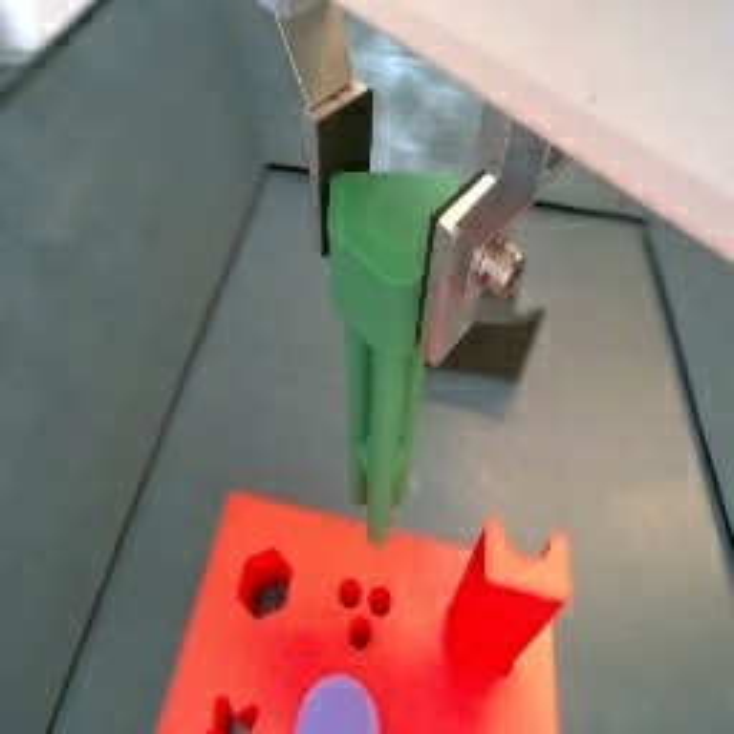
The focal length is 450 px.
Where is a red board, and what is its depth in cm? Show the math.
Location: (379, 617)
Edge pixels: (197, 613), (551, 642)
Apparent span = sqrt((551 - 197)**2 + (642 - 613)**2) = 355 px
Real span ~ 22.9 cm
Distance from the camera = focal length * real span / apparent span = 450 * 22.9 / 355 = 29.0 cm
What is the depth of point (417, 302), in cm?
12.6
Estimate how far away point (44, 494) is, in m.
0.323
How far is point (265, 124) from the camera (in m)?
0.602
